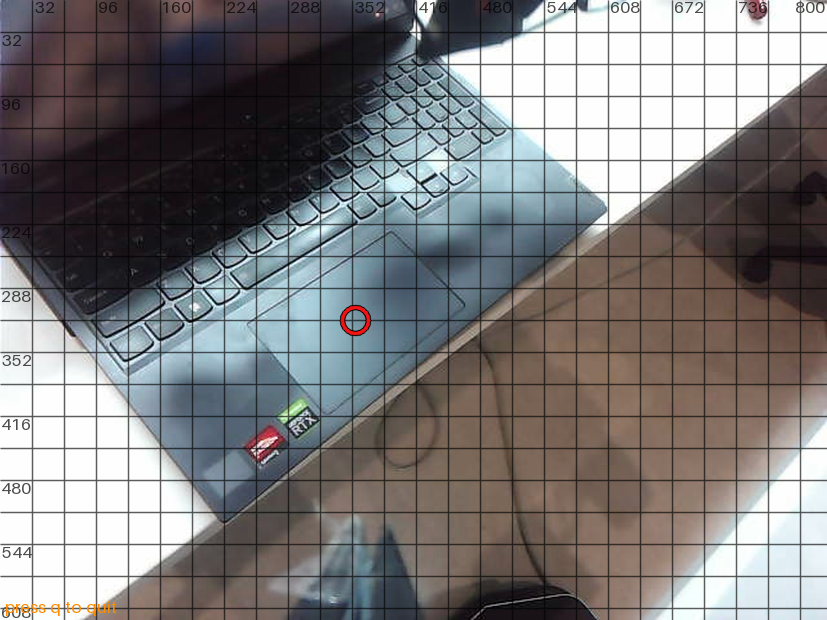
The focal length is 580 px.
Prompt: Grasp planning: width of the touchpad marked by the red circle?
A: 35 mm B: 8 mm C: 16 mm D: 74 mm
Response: D: 74 mm

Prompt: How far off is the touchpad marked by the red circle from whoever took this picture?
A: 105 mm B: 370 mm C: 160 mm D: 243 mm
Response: B: 370 mm

